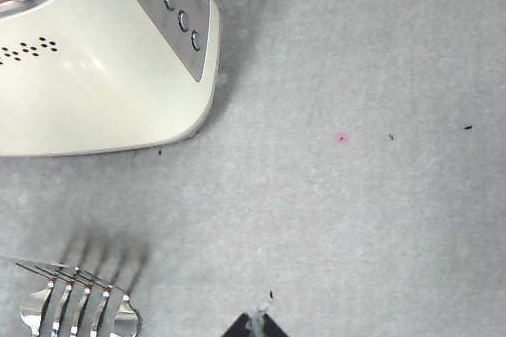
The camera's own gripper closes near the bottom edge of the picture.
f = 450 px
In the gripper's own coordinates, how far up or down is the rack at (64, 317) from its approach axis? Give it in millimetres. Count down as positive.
126

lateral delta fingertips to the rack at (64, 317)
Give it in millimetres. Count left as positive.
162

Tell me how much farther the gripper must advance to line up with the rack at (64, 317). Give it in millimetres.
210

